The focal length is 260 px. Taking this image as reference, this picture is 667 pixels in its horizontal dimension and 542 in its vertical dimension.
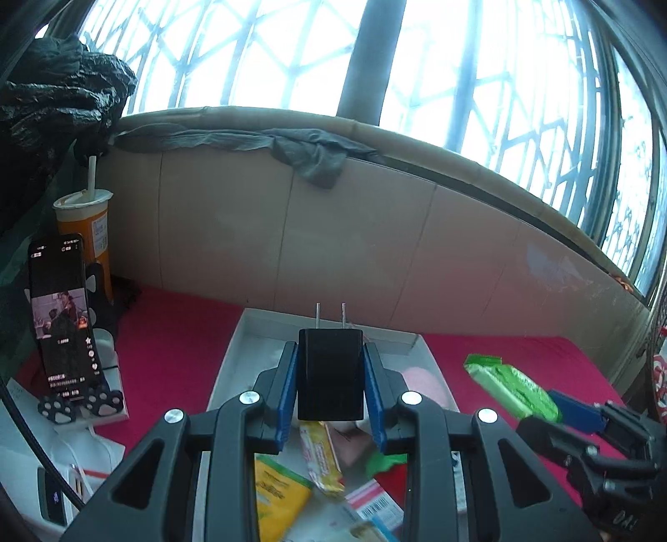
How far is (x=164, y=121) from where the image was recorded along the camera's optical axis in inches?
9.89

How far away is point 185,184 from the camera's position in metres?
0.292

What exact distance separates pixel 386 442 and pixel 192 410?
223mm

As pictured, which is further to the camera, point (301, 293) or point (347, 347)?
point (301, 293)

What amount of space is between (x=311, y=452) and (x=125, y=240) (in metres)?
0.403

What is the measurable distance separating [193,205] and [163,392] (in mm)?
242

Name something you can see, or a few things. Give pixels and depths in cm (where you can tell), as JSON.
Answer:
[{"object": "straw", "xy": [91, 176]}, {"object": "black plug adapter", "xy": [331, 372], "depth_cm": 10.9}, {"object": "white tray", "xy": [233, 354], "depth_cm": 26.2}, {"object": "paw-print stand", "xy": [104, 401]}, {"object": "tiled wall", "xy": [333, 242], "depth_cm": 34.9}]

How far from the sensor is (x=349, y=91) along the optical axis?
36.0cm

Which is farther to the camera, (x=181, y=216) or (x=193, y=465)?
(x=181, y=216)

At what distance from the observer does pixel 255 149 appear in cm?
28.2

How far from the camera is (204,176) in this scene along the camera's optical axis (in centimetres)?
29.1

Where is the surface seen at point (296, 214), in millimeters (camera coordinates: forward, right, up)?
(327, -43, 90)

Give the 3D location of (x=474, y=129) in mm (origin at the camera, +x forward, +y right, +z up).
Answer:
(469, 355, 376)

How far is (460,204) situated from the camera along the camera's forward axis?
0.332m

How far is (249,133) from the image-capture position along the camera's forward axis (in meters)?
0.279

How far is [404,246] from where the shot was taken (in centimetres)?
35.9

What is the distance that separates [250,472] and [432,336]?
1.397 feet

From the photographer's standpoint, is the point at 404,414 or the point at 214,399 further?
the point at 214,399
